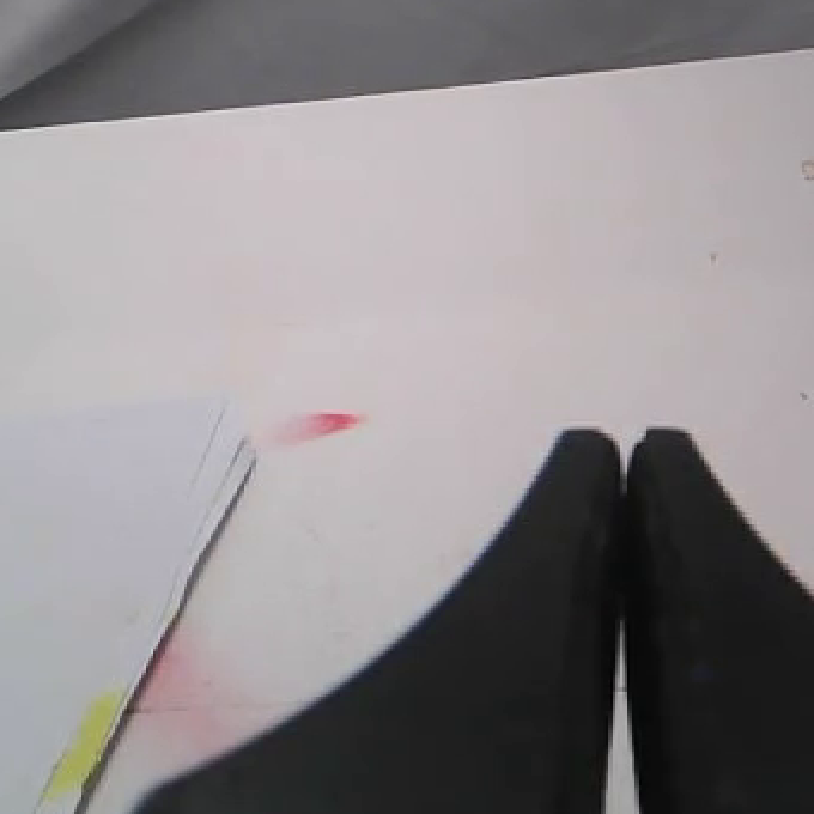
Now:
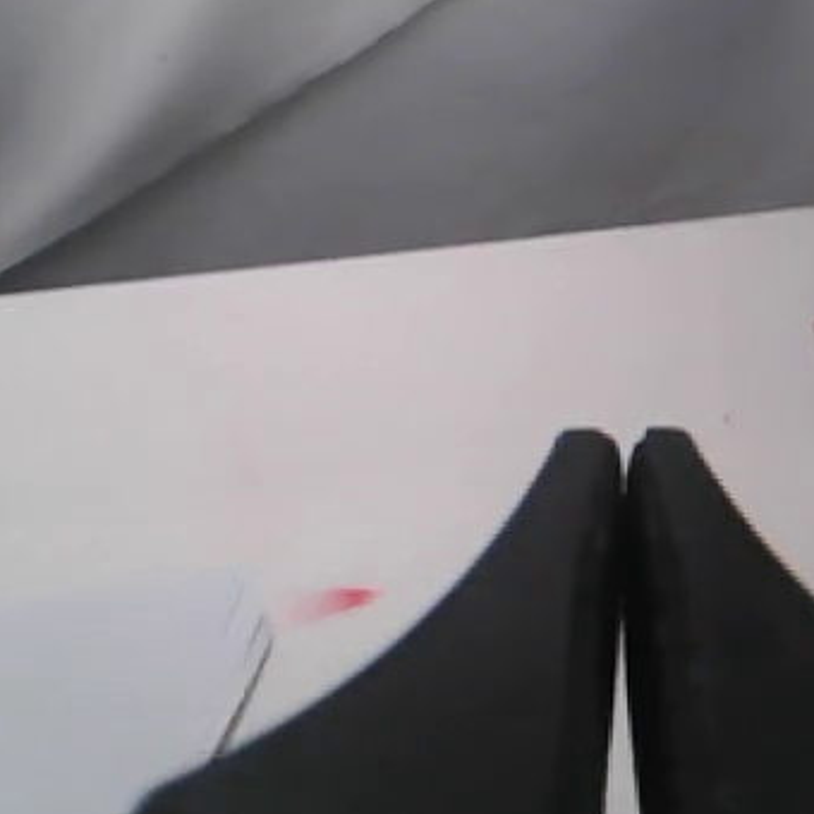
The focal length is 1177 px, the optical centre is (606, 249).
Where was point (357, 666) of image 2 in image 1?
[343, 489]
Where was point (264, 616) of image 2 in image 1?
[246, 439]
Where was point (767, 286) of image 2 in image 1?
[756, 126]
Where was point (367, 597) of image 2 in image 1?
[350, 422]
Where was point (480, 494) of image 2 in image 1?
[464, 328]
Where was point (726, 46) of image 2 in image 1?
out of view
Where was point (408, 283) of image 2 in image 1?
[391, 122]
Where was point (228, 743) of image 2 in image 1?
[216, 560]
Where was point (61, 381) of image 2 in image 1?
[39, 216]
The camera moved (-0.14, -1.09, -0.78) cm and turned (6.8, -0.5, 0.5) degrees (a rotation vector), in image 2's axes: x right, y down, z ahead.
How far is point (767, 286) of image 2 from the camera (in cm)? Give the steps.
In image 1: (756, 126)
Lens distortion: small
Corrected for the turn = (756, 126) rotated by (-6.8, 0.5, -0.5) degrees = (765, 265)
Disparity in y = 265 − 286 = -21 px
Pixels from centre = 265 − 249 = 16 px
Depth = (focal length × move down − pixels from centre × move ahead) ÷ disparity = (1177 × (-1.09) − 16 × (-0.78)) ÷ (-21) = (-1282.93 − (-12.48)) ÷ (-21) = -1270.45 ÷ (-21) = 60.5 cm
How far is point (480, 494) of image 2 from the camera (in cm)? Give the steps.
In image 1: (464, 328)
Lens distortion: small
Corrected for the turn = (464, 328) rotated by (-6.8, 0.5, -0.5) degrees = (474, 471)
Disparity in y = 471 − 494 = -23 px
Pixels from centre = 471 − 249 = 222 px
Depth = (focal length × move down − pixels from centre × move ahead) ÷ disparity = (1177 × (-1.09) − 222 × (-0.78)) ÷ (-23) = (-1282.93 − (-173.16)) ÷ (-23) = -1109.77 ÷ (-23) = 48.3 cm
